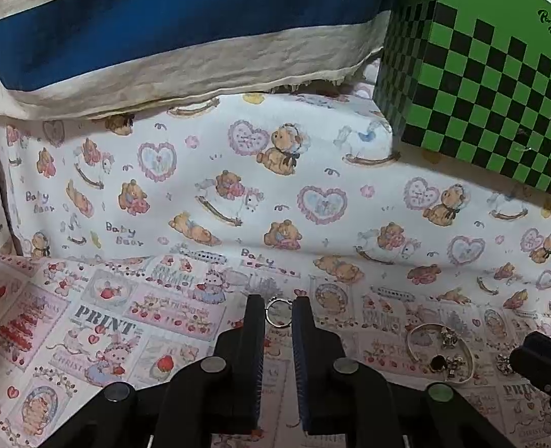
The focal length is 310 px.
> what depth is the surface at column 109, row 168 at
0.240 m
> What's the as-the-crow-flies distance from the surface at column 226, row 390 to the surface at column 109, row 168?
0.233 m
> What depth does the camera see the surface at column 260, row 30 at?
0.175 m
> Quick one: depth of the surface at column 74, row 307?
0.203 m
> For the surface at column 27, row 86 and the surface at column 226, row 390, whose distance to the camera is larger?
The surface at column 27, row 86
